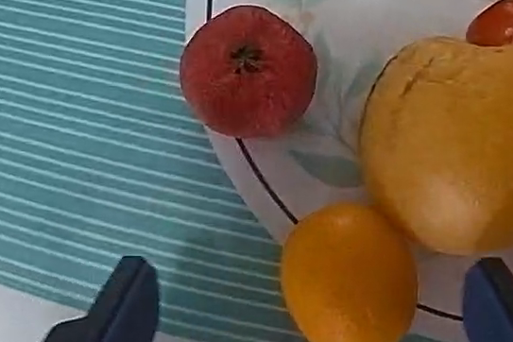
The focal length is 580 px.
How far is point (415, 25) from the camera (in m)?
0.178
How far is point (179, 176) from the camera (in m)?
0.153
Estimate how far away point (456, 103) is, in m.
0.116
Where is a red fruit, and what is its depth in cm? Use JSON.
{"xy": [247, 71], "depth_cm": 13.7}
